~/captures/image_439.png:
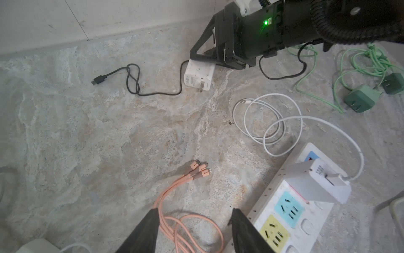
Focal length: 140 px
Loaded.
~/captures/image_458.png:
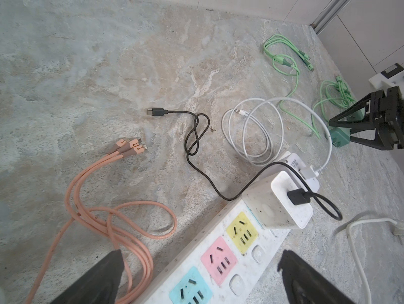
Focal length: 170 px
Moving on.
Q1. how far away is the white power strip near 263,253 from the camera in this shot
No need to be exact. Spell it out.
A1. twenty centimetres

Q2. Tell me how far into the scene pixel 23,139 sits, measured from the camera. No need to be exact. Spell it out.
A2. nineteen centimetres

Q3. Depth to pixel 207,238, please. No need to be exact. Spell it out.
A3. nineteen centimetres

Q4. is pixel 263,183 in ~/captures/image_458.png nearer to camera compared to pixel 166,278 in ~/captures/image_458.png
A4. no

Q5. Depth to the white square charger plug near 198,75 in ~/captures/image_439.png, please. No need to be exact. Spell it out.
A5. twenty-seven centimetres

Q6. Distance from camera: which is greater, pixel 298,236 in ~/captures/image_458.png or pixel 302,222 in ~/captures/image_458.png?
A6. pixel 298,236 in ~/captures/image_458.png

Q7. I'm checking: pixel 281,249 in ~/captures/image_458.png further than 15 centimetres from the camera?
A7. yes

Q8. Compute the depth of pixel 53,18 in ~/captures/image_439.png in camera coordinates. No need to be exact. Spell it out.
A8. twenty-nine centimetres

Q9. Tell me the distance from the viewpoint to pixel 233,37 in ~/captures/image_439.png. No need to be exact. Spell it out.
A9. twenty centimetres

